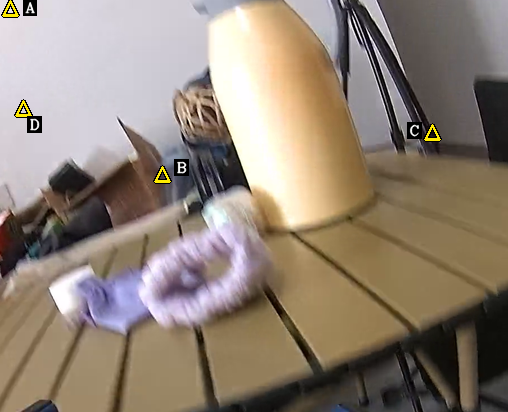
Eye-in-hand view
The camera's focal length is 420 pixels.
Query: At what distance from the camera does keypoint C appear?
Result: 122.1 cm
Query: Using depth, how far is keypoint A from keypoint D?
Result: 37.6 cm
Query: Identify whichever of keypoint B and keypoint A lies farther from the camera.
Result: keypoint A
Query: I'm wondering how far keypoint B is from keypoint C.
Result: 83.6 cm
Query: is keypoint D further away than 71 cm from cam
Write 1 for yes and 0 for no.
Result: 1
